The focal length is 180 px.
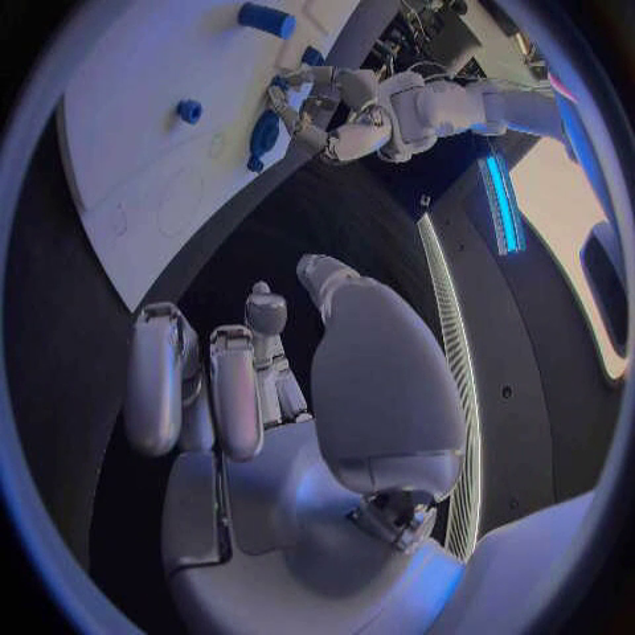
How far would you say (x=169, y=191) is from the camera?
113 millimetres

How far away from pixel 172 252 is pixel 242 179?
5.83 inches

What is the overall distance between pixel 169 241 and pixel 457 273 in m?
2.84

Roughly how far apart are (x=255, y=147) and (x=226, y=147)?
0.06 m

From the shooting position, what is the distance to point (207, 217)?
0.20 meters

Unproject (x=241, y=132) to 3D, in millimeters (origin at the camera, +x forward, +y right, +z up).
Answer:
(161, -87, 179)

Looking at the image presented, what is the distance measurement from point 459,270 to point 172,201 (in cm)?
284.0

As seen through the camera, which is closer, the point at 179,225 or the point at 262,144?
the point at 179,225

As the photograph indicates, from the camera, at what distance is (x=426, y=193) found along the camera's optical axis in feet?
8.52

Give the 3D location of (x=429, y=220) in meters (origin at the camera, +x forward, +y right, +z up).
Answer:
(2.738, 2.168, 1.461)

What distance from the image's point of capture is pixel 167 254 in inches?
6.08

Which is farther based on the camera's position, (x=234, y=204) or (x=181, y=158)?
(x=234, y=204)

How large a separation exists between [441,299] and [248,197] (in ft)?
8.60

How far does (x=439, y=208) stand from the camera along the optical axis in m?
2.53

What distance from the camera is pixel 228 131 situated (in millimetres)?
138

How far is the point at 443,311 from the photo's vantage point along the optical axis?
2.02m

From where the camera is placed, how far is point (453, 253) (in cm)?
210.3

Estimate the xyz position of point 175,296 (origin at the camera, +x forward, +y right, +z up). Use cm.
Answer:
(22.9, -21.6, 2.6)

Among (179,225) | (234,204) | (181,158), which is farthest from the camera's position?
(234,204)

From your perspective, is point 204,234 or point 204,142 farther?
point 204,234

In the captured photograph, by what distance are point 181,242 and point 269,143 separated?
165 millimetres

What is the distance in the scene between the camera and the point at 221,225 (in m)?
0.28

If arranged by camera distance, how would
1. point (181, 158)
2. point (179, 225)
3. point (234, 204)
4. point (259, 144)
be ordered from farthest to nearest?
1. point (234, 204)
2. point (259, 144)
3. point (179, 225)
4. point (181, 158)
